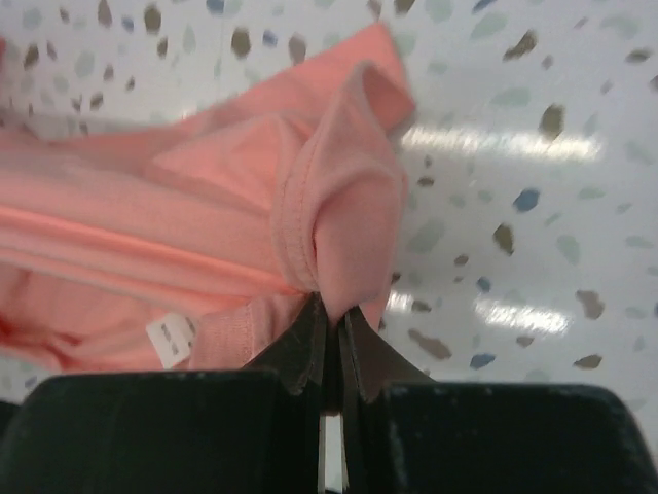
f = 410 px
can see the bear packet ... False
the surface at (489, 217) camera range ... 24.5 cm
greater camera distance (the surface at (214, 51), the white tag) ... The surface at (214, 51)
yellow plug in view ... False
